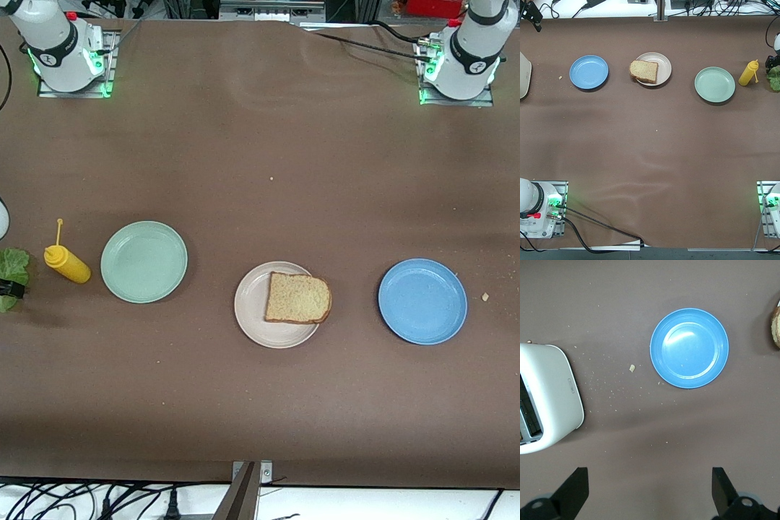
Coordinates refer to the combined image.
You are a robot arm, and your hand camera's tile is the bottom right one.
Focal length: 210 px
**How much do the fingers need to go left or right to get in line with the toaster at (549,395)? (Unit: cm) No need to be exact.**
22 cm to the left.

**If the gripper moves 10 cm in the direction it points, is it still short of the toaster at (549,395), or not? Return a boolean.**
True

